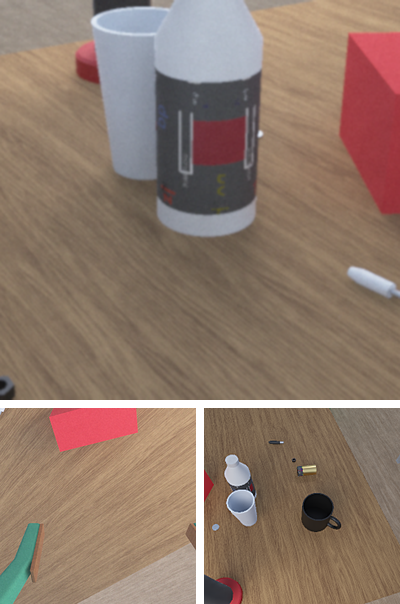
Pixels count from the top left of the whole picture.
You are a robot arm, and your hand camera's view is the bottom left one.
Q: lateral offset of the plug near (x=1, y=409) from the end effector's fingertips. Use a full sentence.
Measured left/right from the fingertips, the plug near (x=1, y=409) sits 16.0 cm left.
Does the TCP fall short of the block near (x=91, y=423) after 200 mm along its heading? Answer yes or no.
Yes.
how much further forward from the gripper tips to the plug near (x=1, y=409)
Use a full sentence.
Along the tool axis, the plug near (x=1, y=409) sits beyond the tool tip by 31.2 cm.
